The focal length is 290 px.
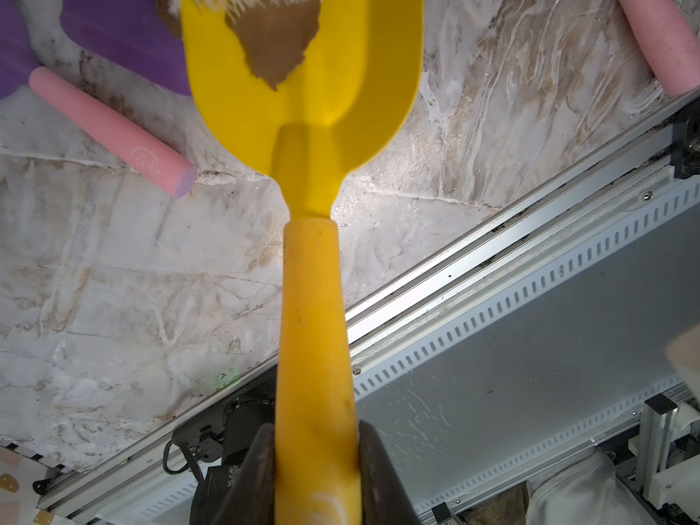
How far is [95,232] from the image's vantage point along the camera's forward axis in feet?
0.711

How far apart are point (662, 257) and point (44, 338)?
26.84 inches

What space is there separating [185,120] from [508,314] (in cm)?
38.9

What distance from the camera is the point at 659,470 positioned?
0.686 m

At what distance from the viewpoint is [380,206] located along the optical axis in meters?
0.274

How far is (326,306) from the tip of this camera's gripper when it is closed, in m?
0.042

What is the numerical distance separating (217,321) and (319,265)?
23.4 cm

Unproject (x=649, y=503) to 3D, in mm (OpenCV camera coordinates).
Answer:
(703, 535, 760)

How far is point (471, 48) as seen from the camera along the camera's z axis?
23.8cm

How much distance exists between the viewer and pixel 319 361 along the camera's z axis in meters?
0.079

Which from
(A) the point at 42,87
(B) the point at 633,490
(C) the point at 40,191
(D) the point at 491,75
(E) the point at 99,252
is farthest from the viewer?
(B) the point at 633,490

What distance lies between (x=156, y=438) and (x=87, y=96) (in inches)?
13.49

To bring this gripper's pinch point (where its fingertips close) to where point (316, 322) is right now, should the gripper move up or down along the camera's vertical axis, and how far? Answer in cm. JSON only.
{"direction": "up", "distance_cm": 3.8}

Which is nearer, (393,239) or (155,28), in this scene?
(155,28)

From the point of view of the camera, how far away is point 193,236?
24.0 cm

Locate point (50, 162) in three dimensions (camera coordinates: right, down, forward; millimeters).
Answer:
(-215, -67, 190)

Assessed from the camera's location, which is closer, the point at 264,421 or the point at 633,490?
the point at 264,421

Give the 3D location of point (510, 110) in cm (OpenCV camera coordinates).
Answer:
(13.2, -11.9, 26.8)

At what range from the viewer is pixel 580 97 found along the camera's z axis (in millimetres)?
280

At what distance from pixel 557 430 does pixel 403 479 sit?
28.3 cm

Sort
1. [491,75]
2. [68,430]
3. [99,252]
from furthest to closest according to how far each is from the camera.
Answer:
1. [68,430]
2. [491,75]
3. [99,252]

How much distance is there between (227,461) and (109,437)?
16.0 centimetres

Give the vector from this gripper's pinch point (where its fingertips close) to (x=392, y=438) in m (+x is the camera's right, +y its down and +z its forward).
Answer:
(0.071, 0.192, 0.348)

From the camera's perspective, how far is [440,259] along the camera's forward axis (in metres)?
0.320

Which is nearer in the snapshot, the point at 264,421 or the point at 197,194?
the point at 197,194

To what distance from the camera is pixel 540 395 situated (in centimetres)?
48.2

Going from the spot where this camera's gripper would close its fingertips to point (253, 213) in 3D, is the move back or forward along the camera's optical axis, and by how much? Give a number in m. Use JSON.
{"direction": "forward", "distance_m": 0.153}
